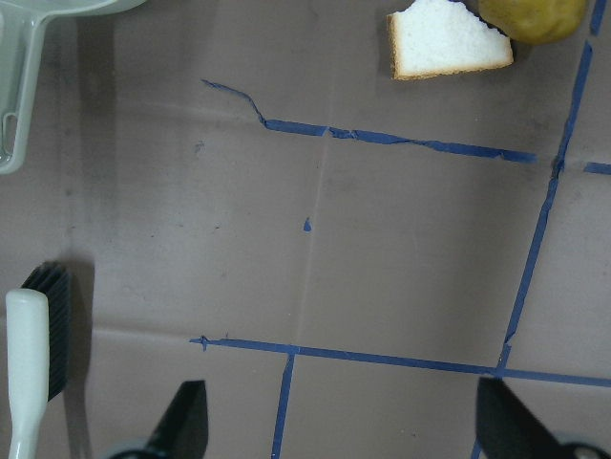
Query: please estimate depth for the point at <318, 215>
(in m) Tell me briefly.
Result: It's about 0.454 m away.
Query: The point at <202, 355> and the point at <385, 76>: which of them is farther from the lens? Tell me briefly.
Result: The point at <202, 355> lies farther out.
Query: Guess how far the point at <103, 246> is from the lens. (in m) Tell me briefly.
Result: I'd estimate 0.461 m.
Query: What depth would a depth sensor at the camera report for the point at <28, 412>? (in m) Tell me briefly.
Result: It's about 0.440 m away.
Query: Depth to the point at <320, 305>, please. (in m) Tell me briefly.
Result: Approximately 0.480 m.
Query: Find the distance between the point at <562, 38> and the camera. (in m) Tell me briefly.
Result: The camera is 0.374 m from the point at <562, 38>.
